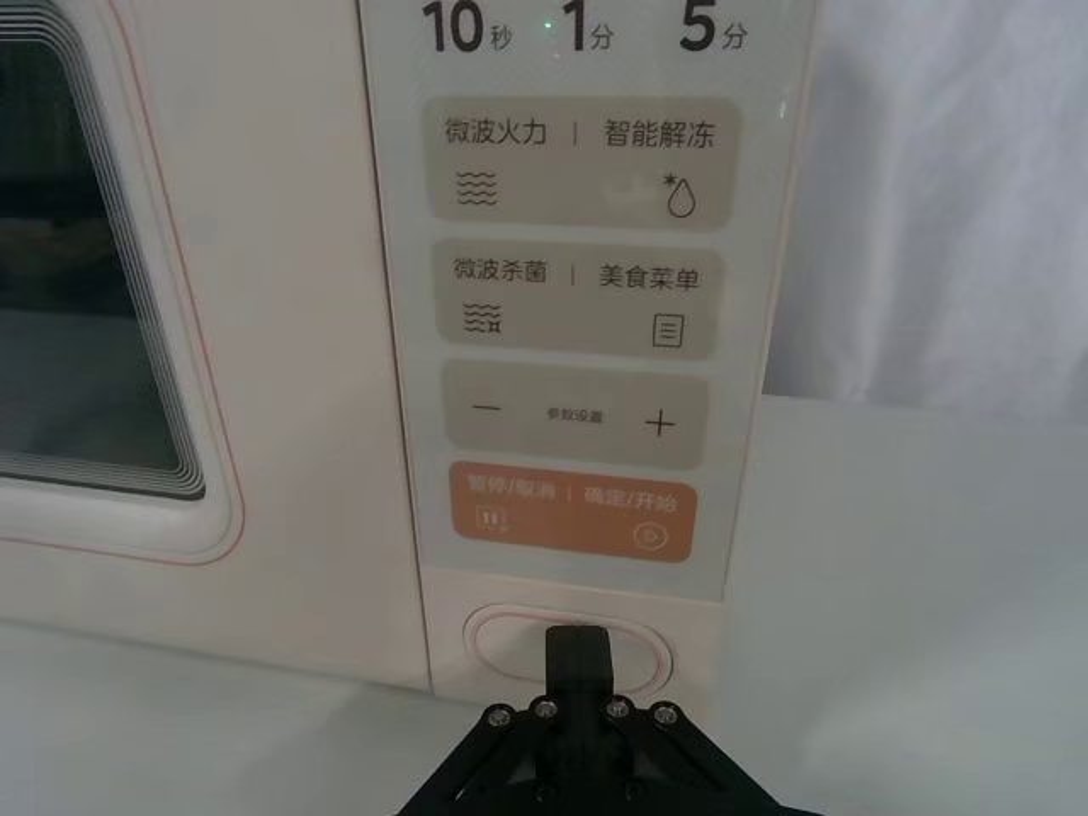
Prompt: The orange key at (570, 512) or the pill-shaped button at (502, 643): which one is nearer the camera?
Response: the orange key

